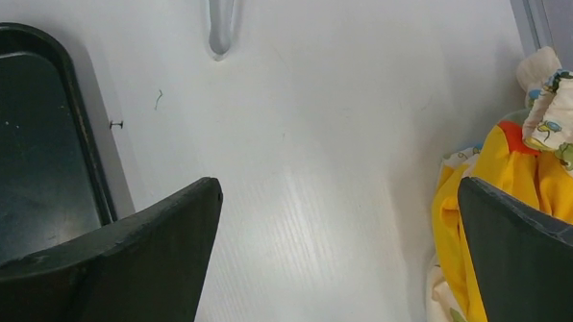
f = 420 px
How far do the arm's fingertips sit from the black tray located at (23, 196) in cm? Roughly is fine.
Answer: 29
